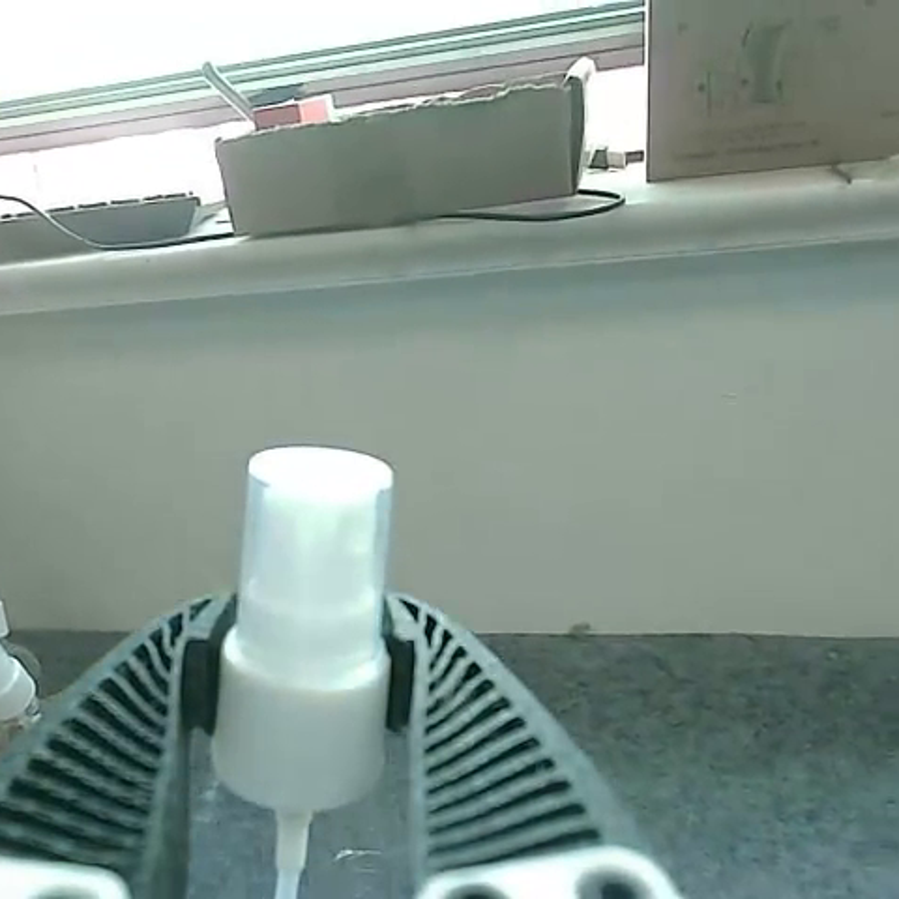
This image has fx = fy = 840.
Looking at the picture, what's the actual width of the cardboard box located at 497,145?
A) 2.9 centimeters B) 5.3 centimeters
B
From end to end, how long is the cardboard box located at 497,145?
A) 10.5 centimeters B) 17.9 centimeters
B
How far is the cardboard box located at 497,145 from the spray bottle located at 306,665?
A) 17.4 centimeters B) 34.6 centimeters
B
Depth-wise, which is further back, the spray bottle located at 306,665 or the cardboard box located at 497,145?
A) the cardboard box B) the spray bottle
A
